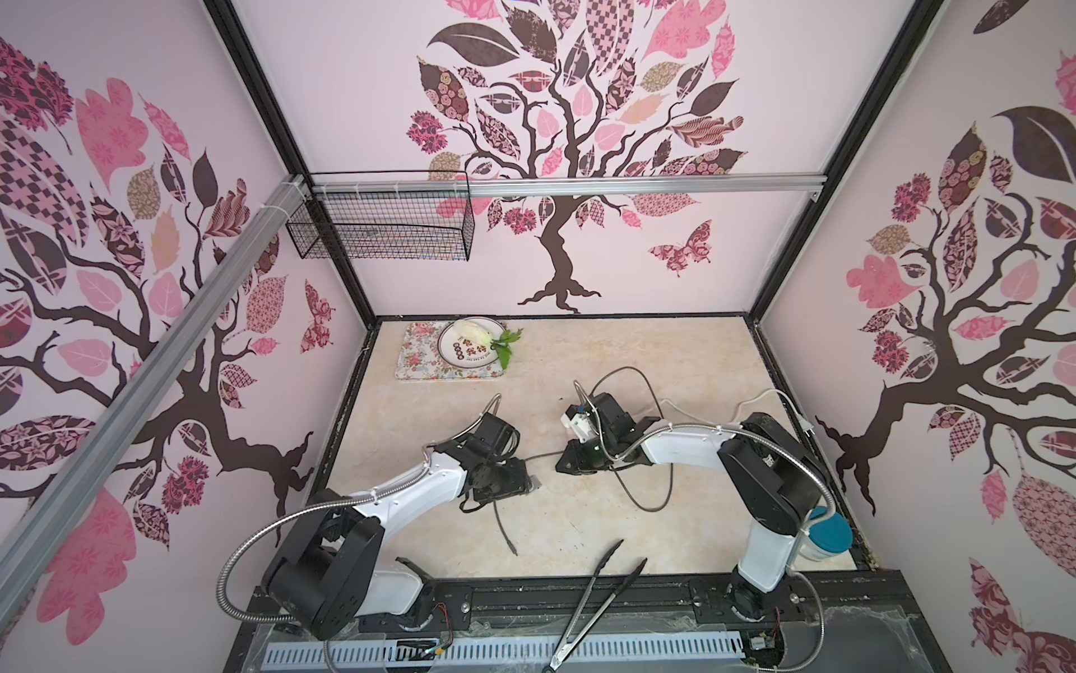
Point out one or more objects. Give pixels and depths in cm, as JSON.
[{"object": "white power strip cord", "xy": [805, 423], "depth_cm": 103.1}, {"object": "black wire basket", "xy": [382, 210], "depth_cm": 94.9}, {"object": "white patterned plate", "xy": [467, 342], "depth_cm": 116.0}, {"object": "floral placemat", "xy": [419, 358], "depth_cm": 113.3}, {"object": "black metal tongs", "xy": [586, 625], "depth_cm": 71.9}, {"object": "white flower with leaves", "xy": [477, 330], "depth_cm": 112.6}]
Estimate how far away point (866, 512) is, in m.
0.86
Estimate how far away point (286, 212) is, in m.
0.82
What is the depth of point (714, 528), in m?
0.85
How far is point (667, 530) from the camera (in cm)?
84.5
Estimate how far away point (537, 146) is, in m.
0.90
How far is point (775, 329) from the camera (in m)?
1.21
